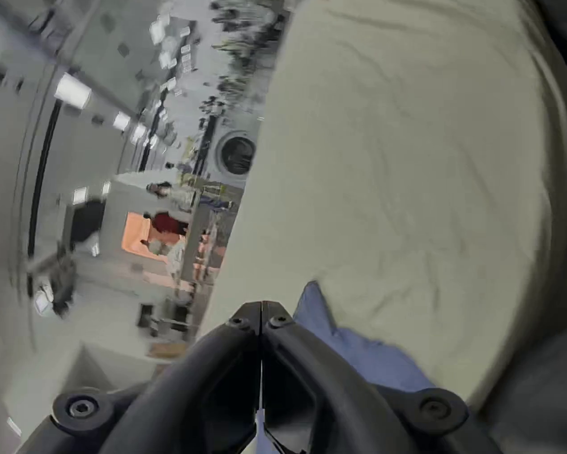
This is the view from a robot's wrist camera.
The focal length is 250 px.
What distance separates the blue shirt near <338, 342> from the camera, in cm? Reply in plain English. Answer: The blue shirt near <338, 342> is at a depth of 35.9cm.
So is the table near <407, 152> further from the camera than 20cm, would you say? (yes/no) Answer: yes
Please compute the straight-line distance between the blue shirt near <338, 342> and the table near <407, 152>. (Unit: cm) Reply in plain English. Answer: distance from the blue shirt near <338, 342> to the table near <407, 152> is roughly 29.3cm
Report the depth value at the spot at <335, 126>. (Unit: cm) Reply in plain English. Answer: The spot at <335, 126> sits 52.2cm from the camera.
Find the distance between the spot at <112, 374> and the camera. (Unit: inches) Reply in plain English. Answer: Relative to the camera, the spot at <112, 374> sits at a depth of 170.5in.
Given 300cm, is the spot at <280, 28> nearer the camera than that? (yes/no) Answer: no
